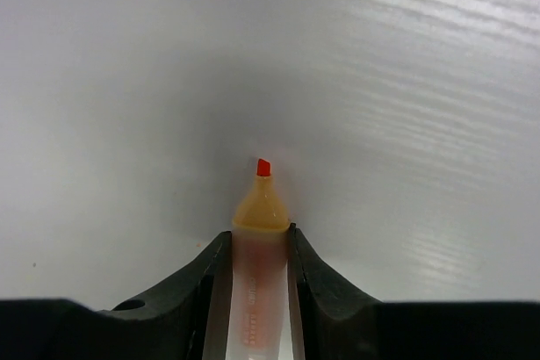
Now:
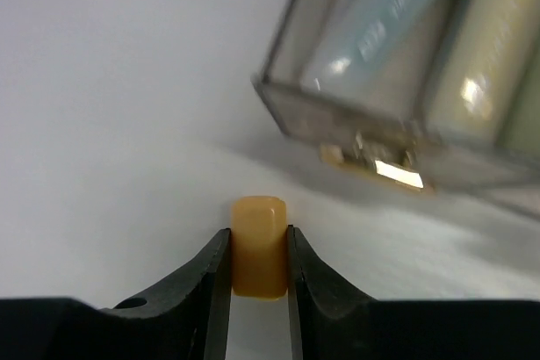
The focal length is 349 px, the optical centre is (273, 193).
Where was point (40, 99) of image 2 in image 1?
out of view
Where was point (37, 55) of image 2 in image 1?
out of view
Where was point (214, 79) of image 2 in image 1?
out of view
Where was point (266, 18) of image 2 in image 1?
out of view
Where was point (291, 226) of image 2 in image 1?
moved
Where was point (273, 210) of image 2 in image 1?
moved
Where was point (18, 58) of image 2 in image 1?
out of view
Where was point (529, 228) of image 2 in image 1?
out of view
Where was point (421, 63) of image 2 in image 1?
out of view
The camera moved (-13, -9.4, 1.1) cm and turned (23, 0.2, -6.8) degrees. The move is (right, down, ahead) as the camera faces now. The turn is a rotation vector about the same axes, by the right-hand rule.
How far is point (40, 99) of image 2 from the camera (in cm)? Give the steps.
Same point in image 1: out of view, so can't triangulate
Depth by eye ≈ 17.1 cm
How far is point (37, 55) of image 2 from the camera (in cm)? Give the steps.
Same point in image 1: out of view, so can't triangulate
Depth by eye ≈ 17.2 cm
